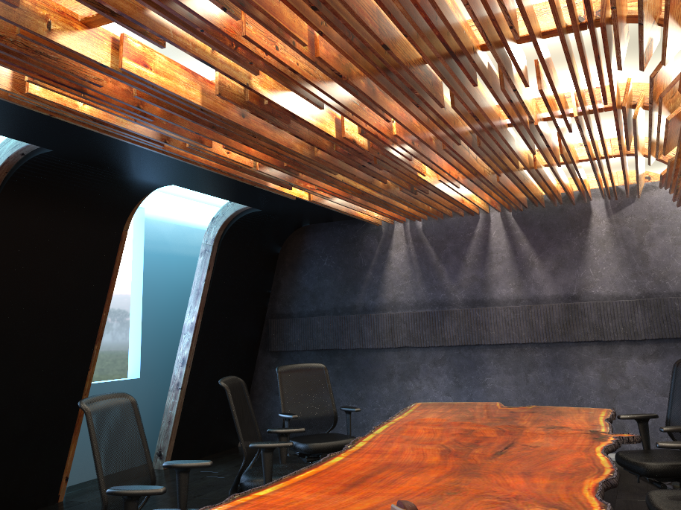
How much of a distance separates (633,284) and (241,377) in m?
5.27

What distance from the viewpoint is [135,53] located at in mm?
3429

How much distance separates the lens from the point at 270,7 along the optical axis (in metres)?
2.82

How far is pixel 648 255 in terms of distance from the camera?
7.78 meters

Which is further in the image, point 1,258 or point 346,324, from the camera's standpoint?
point 346,324

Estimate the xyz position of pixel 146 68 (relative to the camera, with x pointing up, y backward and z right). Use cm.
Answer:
(103, -350, -108)

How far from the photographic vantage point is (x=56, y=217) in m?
5.99

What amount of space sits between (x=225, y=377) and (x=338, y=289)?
4496 millimetres

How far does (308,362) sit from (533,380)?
3.04 metres

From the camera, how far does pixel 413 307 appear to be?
889cm

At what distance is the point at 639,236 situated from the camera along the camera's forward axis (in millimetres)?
7829

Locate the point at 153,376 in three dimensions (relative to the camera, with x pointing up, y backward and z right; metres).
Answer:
(-1.59, -8.92, -2.48)

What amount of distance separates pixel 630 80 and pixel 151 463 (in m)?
3.93

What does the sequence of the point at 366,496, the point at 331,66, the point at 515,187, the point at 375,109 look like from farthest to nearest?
1. the point at 515,187
2. the point at 375,109
3. the point at 331,66
4. the point at 366,496

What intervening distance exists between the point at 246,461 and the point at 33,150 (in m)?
3.00

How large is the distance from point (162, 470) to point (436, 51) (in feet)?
21.7

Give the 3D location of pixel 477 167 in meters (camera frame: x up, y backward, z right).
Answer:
(0.81, -6.02, 1.26)

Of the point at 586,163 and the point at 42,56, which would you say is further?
the point at 586,163

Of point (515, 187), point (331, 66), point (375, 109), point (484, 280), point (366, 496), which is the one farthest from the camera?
point (484, 280)

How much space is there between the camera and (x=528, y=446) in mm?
4066

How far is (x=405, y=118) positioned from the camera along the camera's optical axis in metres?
4.59

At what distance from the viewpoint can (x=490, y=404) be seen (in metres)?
6.26
